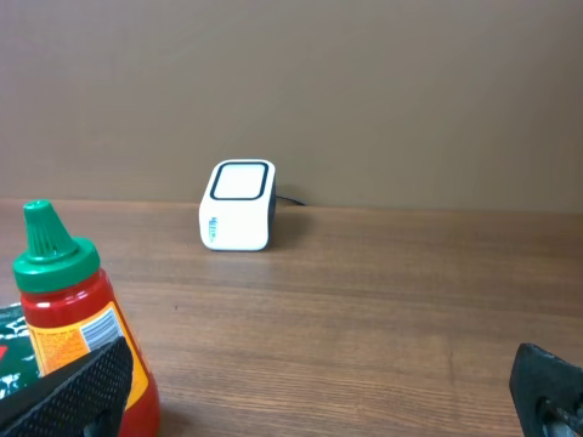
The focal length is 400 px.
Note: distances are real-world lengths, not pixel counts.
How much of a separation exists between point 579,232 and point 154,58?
0.659 metres

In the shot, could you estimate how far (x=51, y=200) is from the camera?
2.367 ft

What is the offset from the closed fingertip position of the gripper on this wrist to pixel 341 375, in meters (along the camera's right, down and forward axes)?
(0.035, 0.097, 0.231)

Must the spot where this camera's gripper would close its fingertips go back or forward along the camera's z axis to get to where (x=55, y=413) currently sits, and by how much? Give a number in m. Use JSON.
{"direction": "back", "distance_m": 0.023}

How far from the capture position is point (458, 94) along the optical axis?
52.9 centimetres

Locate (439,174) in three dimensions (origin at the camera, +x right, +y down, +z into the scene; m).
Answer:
(0.225, -0.067, 0.583)

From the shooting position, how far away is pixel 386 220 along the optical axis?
1.909 ft

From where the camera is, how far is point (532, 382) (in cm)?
8.2

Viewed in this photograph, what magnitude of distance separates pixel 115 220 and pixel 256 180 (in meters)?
0.246

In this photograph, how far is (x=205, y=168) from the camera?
2.141 ft

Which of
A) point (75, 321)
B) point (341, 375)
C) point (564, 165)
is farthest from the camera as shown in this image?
point (564, 165)

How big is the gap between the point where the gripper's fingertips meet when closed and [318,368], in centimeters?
25.8

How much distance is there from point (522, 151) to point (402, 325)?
1.144 feet

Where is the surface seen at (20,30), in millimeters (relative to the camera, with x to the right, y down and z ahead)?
(-402, -279, 612)

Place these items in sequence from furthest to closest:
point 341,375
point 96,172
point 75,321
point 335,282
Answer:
point 96,172 → point 335,282 → point 341,375 → point 75,321

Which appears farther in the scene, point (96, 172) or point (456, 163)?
point (96, 172)

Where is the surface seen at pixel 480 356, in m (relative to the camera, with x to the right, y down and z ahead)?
(0.165, 0.121, 0.331)

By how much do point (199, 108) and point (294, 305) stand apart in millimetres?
354

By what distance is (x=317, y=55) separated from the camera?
54.5 centimetres

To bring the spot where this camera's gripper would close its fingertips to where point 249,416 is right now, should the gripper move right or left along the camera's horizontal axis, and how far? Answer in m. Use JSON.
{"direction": "left", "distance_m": 0.038}

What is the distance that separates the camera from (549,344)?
0.338 meters

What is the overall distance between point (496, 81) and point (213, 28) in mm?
398

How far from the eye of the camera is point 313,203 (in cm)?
64.4

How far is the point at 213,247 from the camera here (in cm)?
52.5

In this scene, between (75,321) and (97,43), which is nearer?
(75,321)

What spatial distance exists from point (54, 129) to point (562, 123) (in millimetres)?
783
